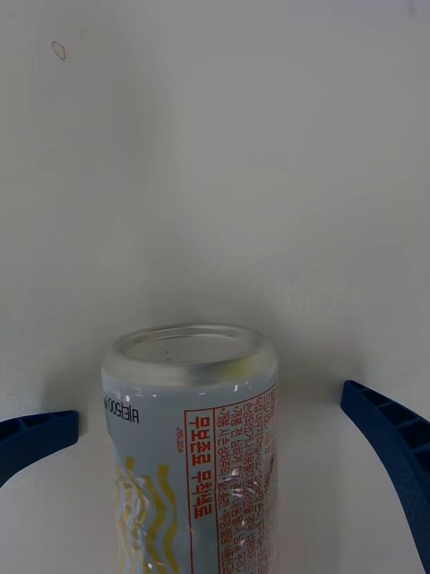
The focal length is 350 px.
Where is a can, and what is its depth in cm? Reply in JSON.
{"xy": [192, 448], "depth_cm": 8.2}
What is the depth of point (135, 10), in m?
0.12
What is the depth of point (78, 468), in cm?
13.2
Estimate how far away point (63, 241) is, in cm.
12.5
